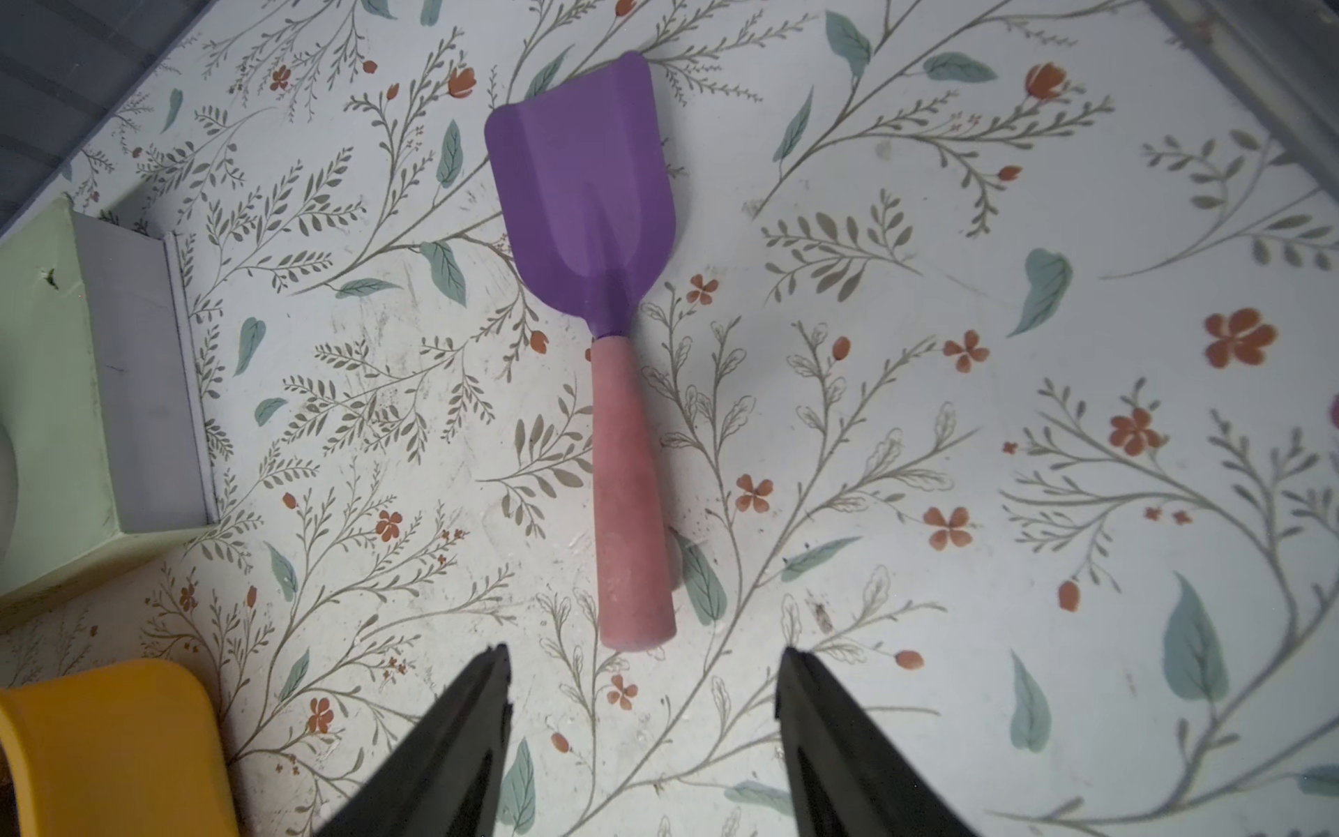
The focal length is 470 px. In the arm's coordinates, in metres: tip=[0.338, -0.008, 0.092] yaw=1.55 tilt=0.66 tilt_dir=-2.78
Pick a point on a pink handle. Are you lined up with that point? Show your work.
Pink handle: at (630, 524)
Where the gripper would land if lowered straight down: (714, 590)
Offset right in the picture ≈ -0.023 m
Offset up in the picture ≈ 0.024 m
Picture right, in the arm's axes = (cos(yaw), sin(yaw)) = (cos(1.55), sin(1.55)) = (0.021, 1.000)
Picture up, in the arm's axes = (-sin(yaw), cos(yaw)) = (-1.000, 0.021)
Move = offset right × picture right + offset up × picture up = -0.023 × (0.021, 1.000) + 0.024 × (-1.000, 0.021) = (-0.024, -0.022) m
New position = tip + move = (0.338, -0.008) + (-0.024, -0.022) = (0.314, -0.030) m
Length of the move = √((-0.024)² + (-0.022)²) = 0.033 m
Lined up (within 0.02 m)? 0.033 ≥ 0.02, so no
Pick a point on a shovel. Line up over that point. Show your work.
Shovel: at (574, 144)
Where the gripper would land if lowered straight down: (714, 590)
Offset right in the picture ≈ -0.050 m
Offset up in the picture ≈ 0.162 m
Picture right, in the arm's axes = (cos(yaw), sin(yaw)) = (cos(1.55), sin(1.55)) = (0.021, 1.000)
Picture up, in the arm's axes = (-sin(yaw), cos(yaw)) = (-1.000, 0.021)
Move = offset right × picture right + offset up × picture up = -0.050 × (0.021, 1.000) + 0.162 × (-1.000, 0.021) = (-0.163, -0.047) m
New position = tip + move = (0.338, -0.008) + (-0.163, -0.047) = (0.175, -0.055) m
Length of the move = √((-0.163)² + (-0.047)²) = 0.170 m
Lined up before moving (within 0.02 m)? 0.170 ≥ 0.02, so no
